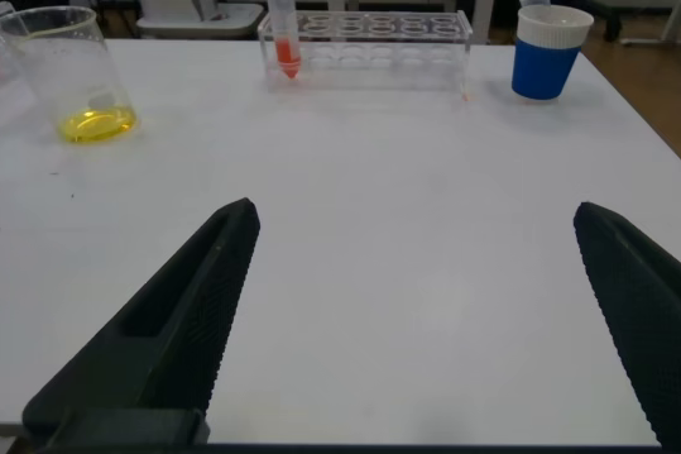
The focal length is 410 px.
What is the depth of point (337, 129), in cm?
43.8
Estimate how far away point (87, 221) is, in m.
0.329
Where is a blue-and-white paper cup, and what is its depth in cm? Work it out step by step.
Pixel: (554, 25)
Edge pixels: (516, 49), (576, 55)
Size in pixels = √((576 - 516)² + (55 - 49)²) = 60 px
Real size ≈ 6.4 cm
Depth = focal length · real size / size in pixels = 410 · 6.4 / 60 = 43.7 cm
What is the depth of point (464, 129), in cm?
44.0
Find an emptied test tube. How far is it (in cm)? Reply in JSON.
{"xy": [286, 61], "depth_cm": 48.0}
